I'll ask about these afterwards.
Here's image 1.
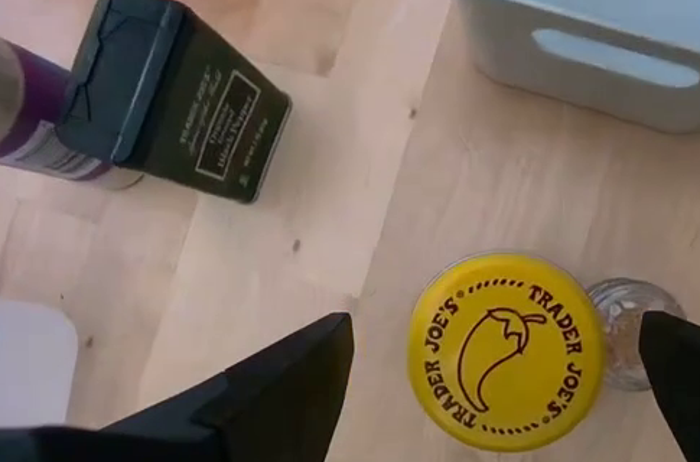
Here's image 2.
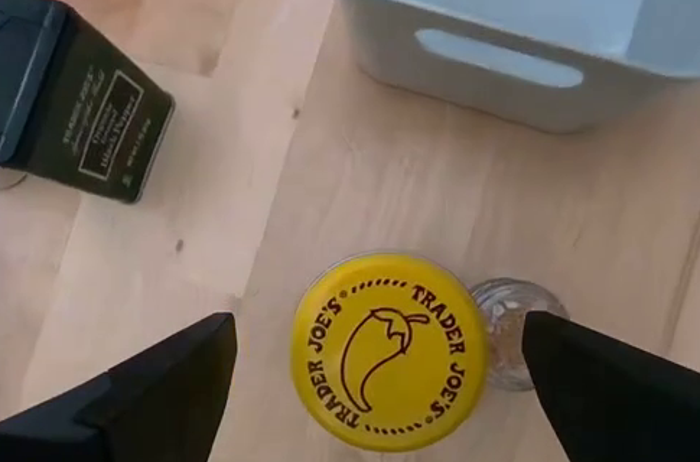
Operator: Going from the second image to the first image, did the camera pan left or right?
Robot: left
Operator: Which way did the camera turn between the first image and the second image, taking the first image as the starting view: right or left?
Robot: right
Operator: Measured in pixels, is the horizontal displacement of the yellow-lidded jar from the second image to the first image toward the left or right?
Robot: right
